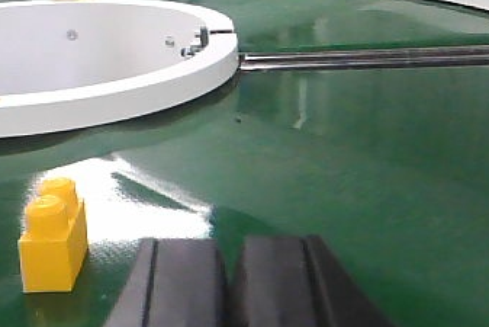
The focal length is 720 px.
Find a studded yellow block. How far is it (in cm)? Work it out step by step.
Location: (52, 241)
Edges: (52, 179), (52, 291)
Size in the image = 291 - 179 = 112 px
Physical size ≈ 7.1 cm
Depth = focal length · physical size / size in the image = 720 · 7.1 / 112 = 45.6 cm
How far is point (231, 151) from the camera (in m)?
0.673
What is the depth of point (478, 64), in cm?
93.8
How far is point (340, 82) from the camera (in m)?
0.884
